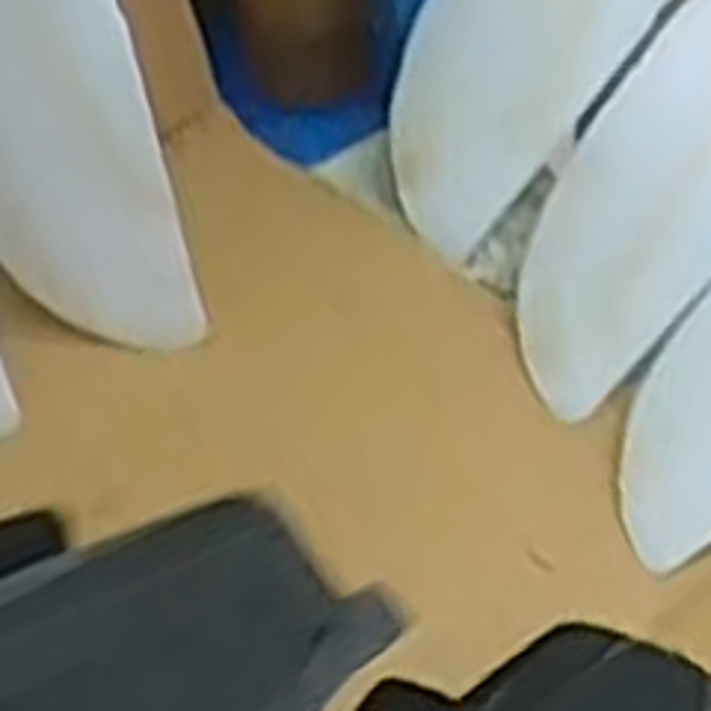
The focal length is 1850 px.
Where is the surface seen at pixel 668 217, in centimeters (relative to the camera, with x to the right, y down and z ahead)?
(10.2, -4.5, 60.2)

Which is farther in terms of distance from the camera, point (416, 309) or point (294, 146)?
point (294, 146)

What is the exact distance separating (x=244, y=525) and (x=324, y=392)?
0.311 m

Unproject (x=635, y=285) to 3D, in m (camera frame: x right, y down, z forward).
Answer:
(0.090, -0.022, 0.595)

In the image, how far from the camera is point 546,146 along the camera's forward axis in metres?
0.631

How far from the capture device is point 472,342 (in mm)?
610

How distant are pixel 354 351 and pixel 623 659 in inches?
6.52

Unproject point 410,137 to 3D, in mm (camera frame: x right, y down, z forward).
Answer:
(19, -76, 648)

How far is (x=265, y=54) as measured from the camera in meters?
0.683

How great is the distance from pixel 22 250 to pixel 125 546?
327 mm

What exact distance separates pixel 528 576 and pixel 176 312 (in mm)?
144

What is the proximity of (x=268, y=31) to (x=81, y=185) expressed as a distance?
12.1cm

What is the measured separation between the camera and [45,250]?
0.596 m

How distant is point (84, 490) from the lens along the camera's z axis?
1.892ft

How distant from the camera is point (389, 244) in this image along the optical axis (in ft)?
2.112

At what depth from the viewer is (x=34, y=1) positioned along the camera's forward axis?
1.878ft

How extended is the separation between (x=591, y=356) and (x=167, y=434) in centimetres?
13.7

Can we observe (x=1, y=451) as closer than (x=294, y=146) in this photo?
Yes

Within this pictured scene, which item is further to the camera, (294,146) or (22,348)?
(294,146)

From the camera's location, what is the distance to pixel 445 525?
1.864ft

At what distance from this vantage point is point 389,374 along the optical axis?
60.3 cm
